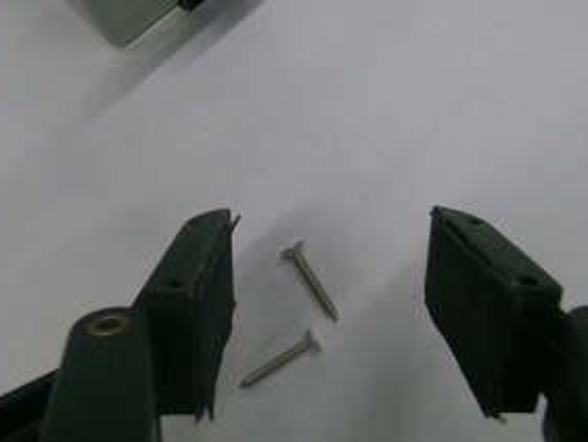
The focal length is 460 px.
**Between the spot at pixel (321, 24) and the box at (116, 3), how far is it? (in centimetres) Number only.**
6.2

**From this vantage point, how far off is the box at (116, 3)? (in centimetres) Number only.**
12.1

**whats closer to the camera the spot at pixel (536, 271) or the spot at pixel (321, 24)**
spot at pixel (536, 271)

